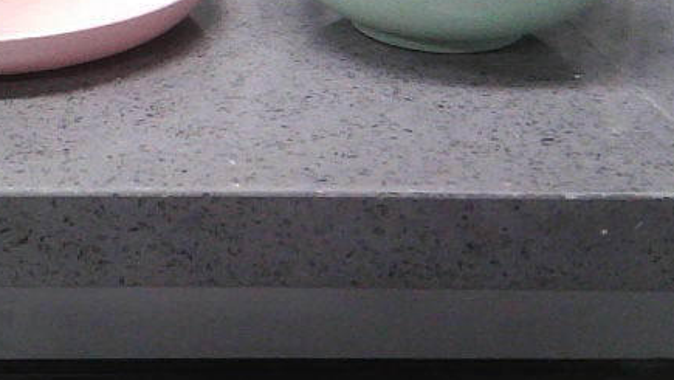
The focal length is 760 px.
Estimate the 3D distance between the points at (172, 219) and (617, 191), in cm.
14.7
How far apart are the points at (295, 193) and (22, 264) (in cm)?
9.7
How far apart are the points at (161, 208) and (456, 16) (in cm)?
14.2
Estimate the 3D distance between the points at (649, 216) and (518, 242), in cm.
4.3
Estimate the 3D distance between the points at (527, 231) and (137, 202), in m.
0.131
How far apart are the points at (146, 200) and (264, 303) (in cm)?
7.2
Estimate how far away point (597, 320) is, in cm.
29.5
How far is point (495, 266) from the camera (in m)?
0.260
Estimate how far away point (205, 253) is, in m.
0.259
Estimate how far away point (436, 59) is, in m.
0.351
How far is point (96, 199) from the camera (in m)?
0.252
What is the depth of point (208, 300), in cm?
29.1
